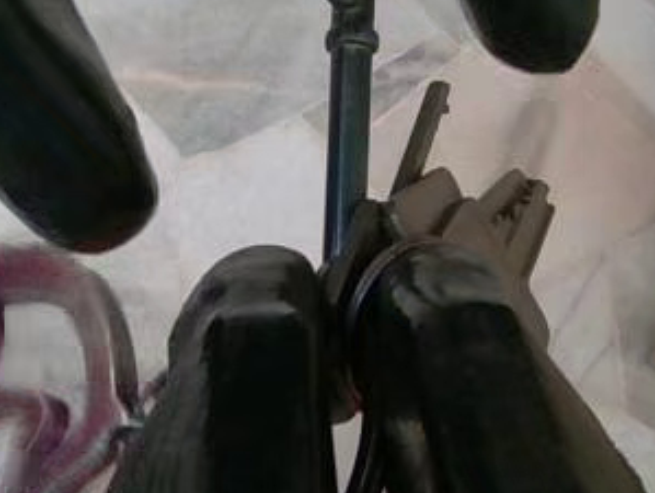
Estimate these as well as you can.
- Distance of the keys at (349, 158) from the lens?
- approximately 4.6 inches
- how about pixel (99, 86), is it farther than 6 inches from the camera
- no
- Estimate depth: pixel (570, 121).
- approximately 37.3 inches
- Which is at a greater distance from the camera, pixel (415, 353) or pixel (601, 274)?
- pixel (601, 274)
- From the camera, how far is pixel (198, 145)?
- approximately 32.9 inches
